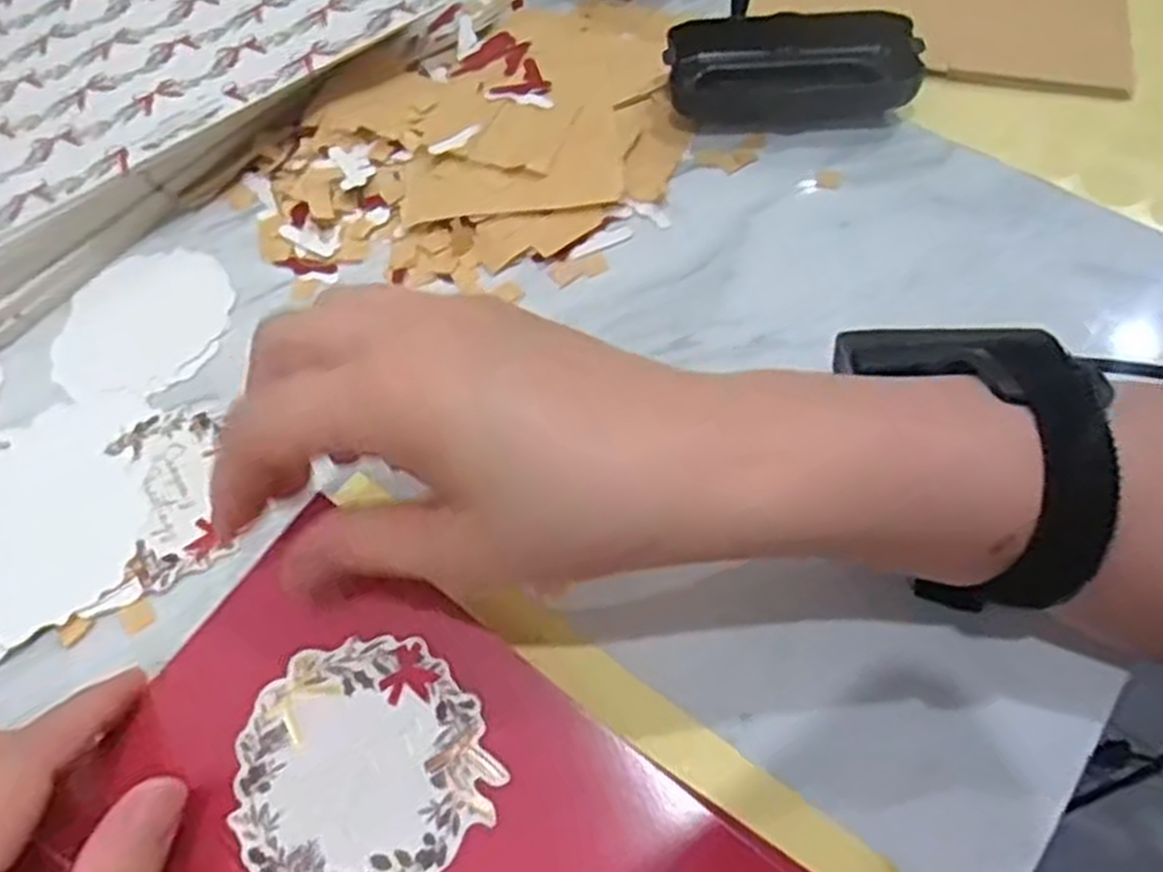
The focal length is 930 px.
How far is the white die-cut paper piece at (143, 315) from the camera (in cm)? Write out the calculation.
Edge pixels: (51, 371), (230, 281)
True size ≈ 8.2 cm
Apparent size = √((230 − 51)² + (371 − 281)²) = 200 px
Distance = focal length × true size ÷ apparent size = 930 × 8.2 ÷ 200 = 38.1 cm
